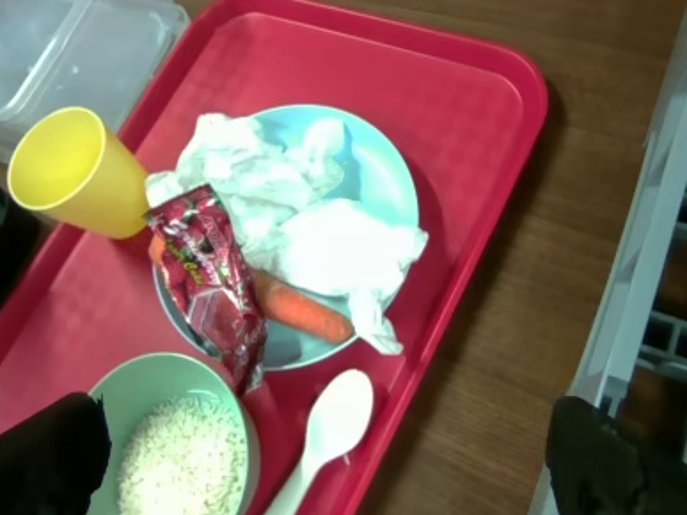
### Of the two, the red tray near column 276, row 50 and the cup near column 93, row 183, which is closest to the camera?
cup

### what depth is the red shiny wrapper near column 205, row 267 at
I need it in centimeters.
35.6

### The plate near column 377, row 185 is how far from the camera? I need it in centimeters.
38.2

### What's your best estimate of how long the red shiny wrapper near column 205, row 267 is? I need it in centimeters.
12.3

